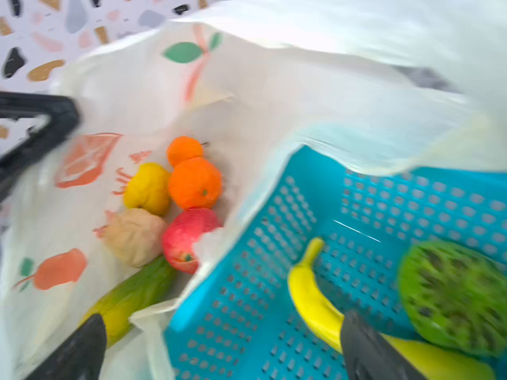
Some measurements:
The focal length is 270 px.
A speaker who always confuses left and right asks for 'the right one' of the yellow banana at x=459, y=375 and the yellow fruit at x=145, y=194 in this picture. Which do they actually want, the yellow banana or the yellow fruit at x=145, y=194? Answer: The yellow fruit.
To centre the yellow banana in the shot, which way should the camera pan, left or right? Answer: Right.
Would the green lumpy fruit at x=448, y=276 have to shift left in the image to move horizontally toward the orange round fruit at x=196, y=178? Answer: Yes.
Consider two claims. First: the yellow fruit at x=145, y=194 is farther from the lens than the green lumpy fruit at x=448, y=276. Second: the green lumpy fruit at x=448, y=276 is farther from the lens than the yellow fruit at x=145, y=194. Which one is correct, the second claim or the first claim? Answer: The first claim.
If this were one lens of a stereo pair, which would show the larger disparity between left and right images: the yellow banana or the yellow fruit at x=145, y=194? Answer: The yellow banana.
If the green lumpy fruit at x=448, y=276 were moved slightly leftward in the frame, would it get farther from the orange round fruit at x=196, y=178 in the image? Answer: No.
